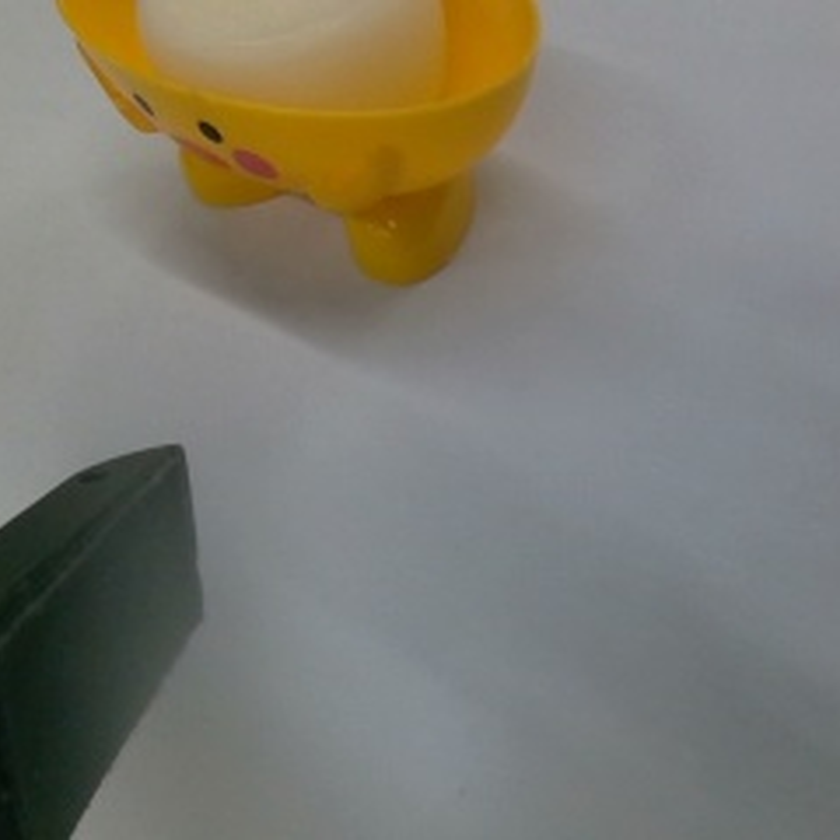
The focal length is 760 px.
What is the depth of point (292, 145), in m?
0.151
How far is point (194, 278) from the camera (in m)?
0.204
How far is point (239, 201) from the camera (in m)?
0.213
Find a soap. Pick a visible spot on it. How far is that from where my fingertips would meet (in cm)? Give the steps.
Where the fingertips would meet: pixel (556, 463), depth ≈ 11.2 cm
Soap: pixel (292, 54), depth ≈ 15.7 cm
Ahead = object depth - fingertip depth = 15.7 - 11.2 = 4.5 cm
Right of the fingertips ≈ -5.1 cm
Down from the fingertips ≈ -8.2 cm
Distance = √(ahead² + right² + down²) = √(4.5² + (-5.1)² + (-8.2)²) = 10.7 cm
